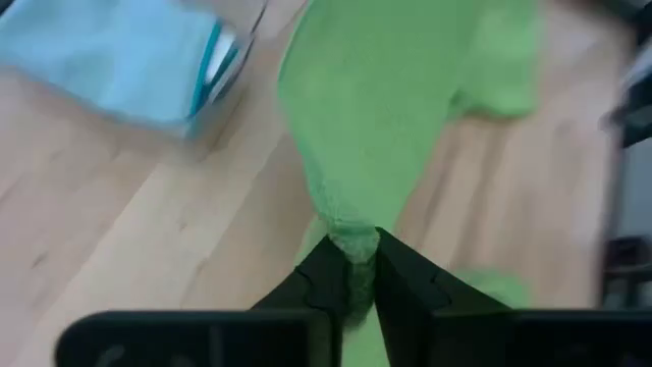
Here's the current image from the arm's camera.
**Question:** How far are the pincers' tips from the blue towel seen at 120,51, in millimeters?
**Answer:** 310 mm

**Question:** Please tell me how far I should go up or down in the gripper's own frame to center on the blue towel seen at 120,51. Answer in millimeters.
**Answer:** up: 70 mm

